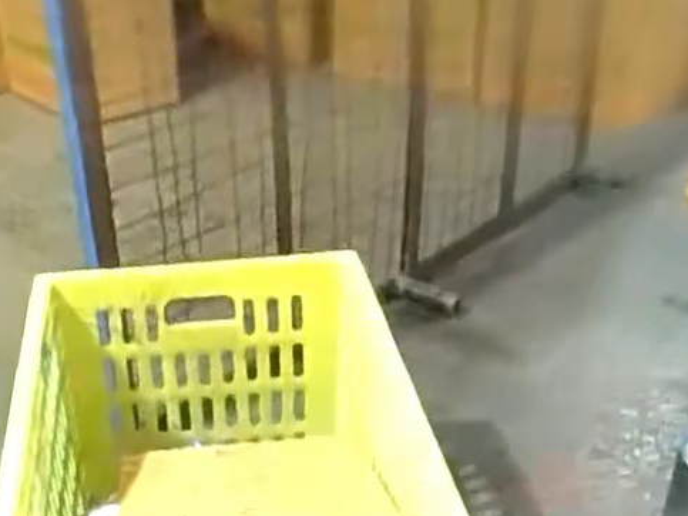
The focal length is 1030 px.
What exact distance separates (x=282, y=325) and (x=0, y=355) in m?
0.594

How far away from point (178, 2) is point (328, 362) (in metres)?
0.455

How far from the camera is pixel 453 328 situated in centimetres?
150.4

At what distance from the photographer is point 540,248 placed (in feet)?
5.886

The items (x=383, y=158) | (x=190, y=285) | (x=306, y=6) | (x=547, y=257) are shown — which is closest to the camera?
(x=190, y=285)

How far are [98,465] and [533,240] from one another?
881 millimetres

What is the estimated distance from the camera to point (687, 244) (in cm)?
162.1

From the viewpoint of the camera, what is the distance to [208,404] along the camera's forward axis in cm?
118.4

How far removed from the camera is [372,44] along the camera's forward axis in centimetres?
127.7

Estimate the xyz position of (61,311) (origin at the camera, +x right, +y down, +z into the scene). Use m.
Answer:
(-0.313, 0.059, 1.115)

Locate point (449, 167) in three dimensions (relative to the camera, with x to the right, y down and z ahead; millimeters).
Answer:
(159, -137, 1622)

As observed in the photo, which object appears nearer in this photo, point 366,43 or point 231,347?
point 231,347

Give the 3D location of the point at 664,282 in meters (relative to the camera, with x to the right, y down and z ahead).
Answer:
(0.481, 0.041, 1.603)

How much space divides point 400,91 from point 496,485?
52.6 cm

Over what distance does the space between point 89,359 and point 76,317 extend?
63mm

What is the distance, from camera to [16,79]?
2.532 m

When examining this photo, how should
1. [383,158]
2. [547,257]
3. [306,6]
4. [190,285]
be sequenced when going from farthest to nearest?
[547,257]
[383,158]
[306,6]
[190,285]

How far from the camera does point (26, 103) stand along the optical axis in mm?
2544

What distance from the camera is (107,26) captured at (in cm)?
130.2

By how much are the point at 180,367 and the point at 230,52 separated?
1.299ft

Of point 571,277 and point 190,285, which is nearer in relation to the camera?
point 190,285

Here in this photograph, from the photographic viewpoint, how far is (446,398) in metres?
1.431
